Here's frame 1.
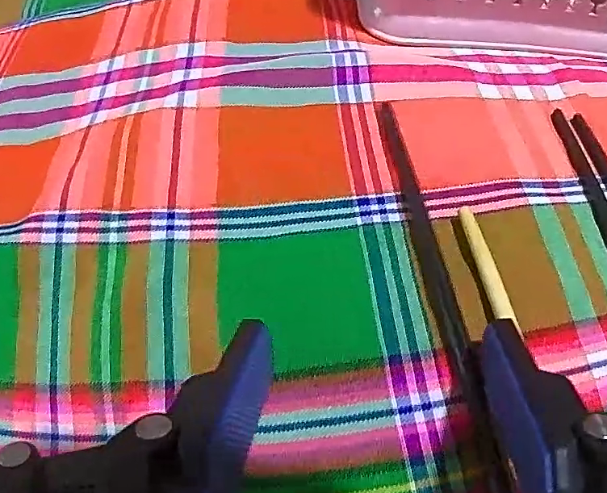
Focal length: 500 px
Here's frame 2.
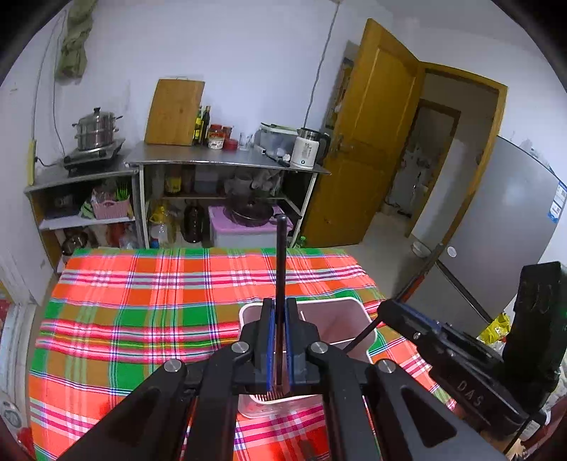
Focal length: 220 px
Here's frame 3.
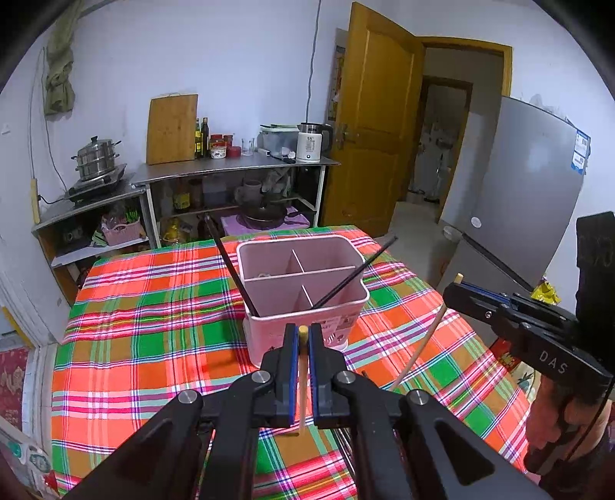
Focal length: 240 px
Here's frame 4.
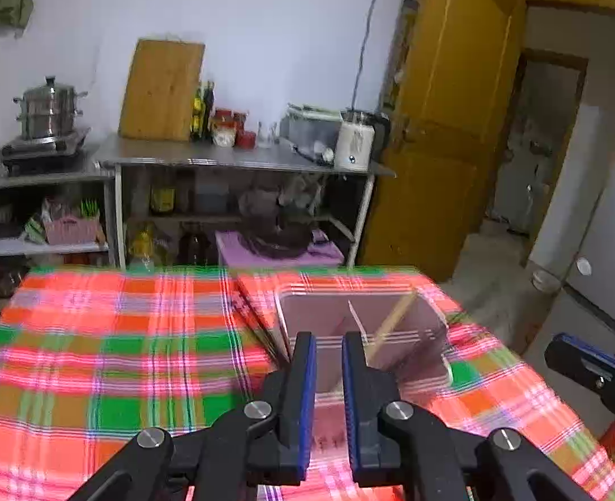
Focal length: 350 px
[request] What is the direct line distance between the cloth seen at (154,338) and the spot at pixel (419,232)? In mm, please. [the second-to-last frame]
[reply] 2672 millimeters
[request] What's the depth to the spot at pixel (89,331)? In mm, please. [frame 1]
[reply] 132 millimeters
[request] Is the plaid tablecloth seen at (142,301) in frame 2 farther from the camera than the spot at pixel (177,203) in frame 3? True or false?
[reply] false
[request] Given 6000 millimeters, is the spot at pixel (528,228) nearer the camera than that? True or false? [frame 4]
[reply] true
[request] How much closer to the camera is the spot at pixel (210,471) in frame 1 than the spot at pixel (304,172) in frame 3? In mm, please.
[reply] 1546 millimeters
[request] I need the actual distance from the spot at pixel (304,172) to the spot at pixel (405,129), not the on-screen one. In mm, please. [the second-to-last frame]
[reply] 944 millimeters
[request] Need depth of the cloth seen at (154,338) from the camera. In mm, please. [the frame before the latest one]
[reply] 296 millimeters
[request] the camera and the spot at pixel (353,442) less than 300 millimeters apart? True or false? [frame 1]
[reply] true
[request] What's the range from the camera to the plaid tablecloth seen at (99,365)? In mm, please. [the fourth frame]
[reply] 327 millimeters
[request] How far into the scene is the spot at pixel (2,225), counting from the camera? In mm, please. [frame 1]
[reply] 149 millimeters
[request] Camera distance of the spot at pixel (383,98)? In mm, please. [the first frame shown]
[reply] 177 millimeters
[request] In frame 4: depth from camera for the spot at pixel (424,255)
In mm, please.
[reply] 1959 millimeters
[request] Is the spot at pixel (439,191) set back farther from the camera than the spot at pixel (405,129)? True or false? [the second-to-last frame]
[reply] true
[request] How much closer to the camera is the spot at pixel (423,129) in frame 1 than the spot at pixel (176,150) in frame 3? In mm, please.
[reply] 1005 millimeters
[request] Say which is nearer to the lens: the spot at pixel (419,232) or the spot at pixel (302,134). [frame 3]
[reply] the spot at pixel (302,134)
